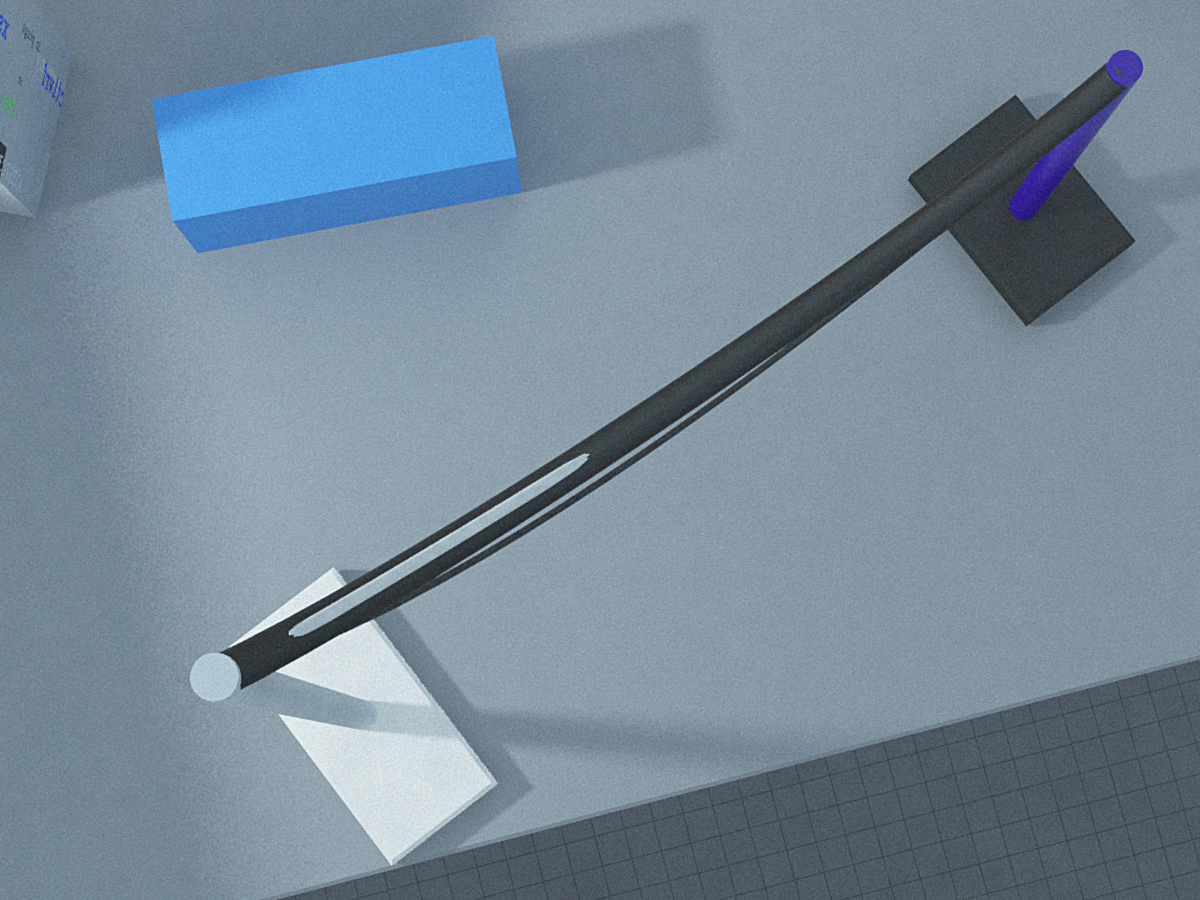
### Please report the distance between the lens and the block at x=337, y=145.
110.6 centimeters.

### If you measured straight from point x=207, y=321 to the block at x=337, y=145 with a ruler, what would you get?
12.0 centimeters.

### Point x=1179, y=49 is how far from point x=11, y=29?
56.4 centimeters.

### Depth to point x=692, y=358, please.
116.1 centimeters.

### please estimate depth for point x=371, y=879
194.9 centimeters.

